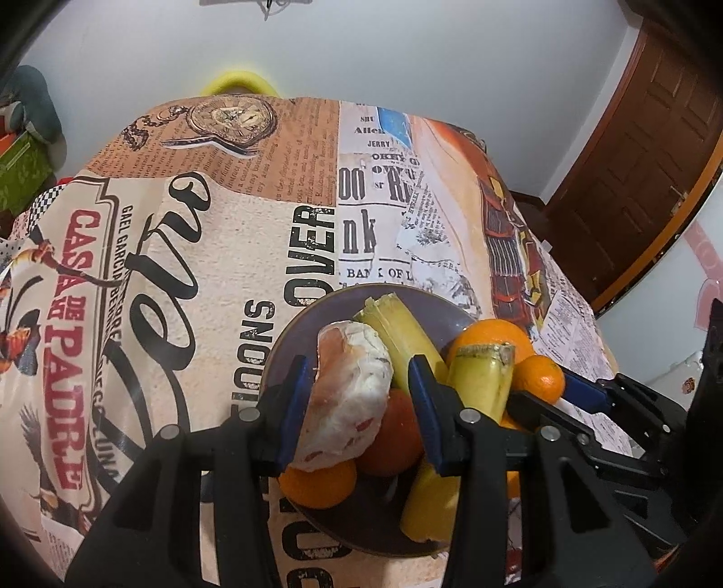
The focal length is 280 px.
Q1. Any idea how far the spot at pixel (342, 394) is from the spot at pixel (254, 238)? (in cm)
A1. 17.6 cm

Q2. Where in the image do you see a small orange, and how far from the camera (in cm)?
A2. (318, 487), 9.4 cm

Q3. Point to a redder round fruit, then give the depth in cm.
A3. (393, 433), 11.8 cm

